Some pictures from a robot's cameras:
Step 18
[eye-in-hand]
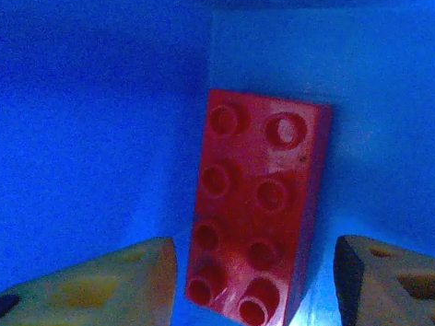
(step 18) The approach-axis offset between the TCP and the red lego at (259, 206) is 0.7 cm.
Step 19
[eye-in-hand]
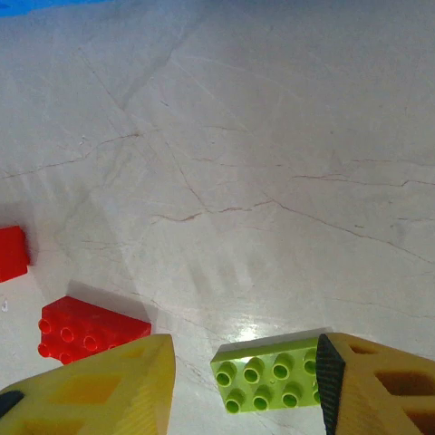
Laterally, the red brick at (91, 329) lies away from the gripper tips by 8.6 cm to the left.
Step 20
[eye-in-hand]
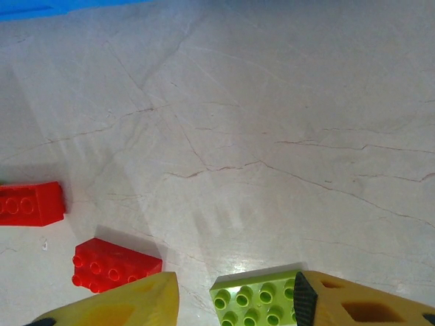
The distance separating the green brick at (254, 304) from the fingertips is 10.6 cm.
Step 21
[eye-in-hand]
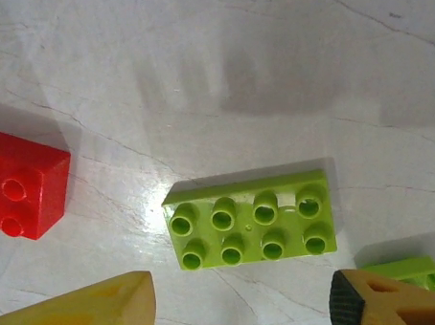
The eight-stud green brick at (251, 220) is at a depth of 14.3 cm.
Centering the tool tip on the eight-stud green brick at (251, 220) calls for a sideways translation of 0.4 cm to the right.
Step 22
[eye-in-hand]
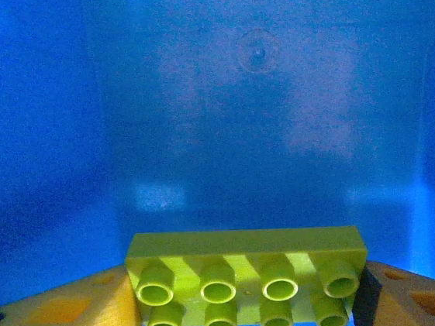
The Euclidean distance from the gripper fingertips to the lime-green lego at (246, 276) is 0.9 cm.
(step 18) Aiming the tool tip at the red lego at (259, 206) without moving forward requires 0.1 cm to the right and 1.0 cm up.
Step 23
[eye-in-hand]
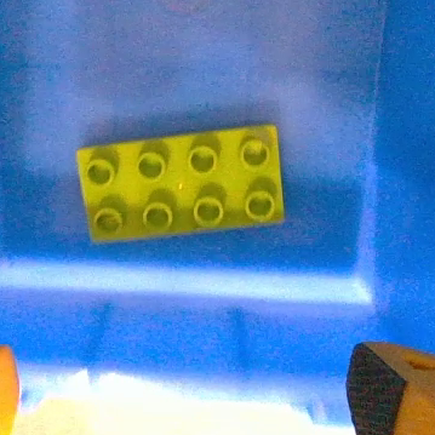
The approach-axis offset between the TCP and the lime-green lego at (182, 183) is 7.2 cm.
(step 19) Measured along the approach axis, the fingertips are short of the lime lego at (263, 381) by 5.9 cm.
